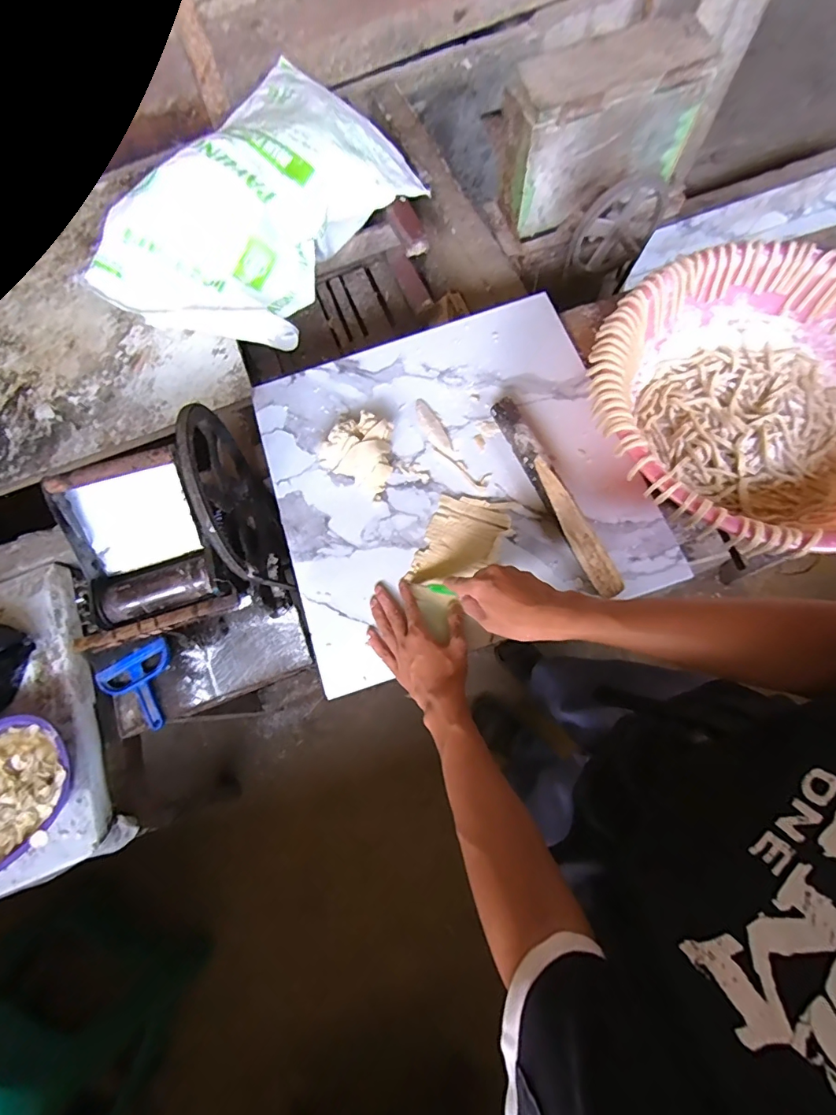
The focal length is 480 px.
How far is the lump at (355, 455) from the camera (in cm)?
68.9
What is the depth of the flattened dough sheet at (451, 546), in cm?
65.1
